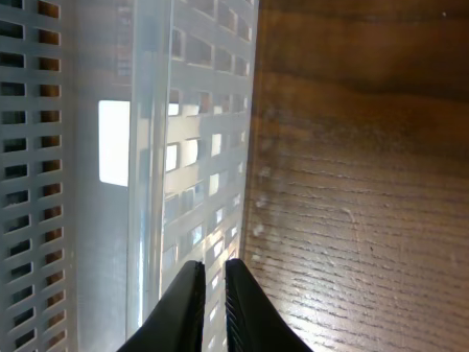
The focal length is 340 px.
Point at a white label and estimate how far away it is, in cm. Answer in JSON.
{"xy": [113, 141], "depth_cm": 17.9}
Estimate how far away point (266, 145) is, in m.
0.151
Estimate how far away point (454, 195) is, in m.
0.124
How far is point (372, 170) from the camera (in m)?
0.134
